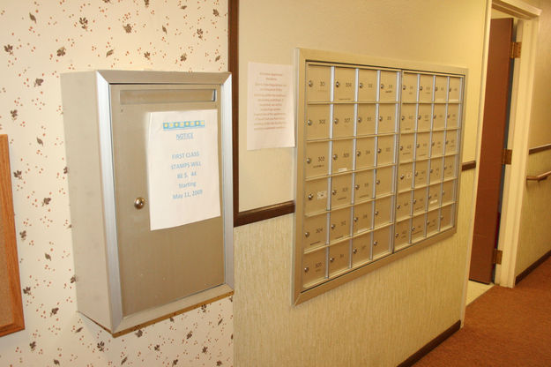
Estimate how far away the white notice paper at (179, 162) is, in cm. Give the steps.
Edge pixels: (179, 110), (183, 225)
Physical size ~ 26.7 cm
Size in pixels = sqrt((183 - 179)**2 + (225 - 110)**2) = 115 px
Focal length ~ 460 px
Depth = focal length * physical size / size in pixels = 460 * 26.7 / 115 = 106.8 cm
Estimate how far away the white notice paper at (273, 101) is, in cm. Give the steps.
Edge pixels: (269, 63), (270, 148)
Physical size ~ 28.0 cm
Size in pixels = sqrt((270 - 269)**2 + (148 - 63)**2) = 85 px
Depth = focal length * physical size / size in pixels = 460 * 28.0 / 85 = 151.5 cm
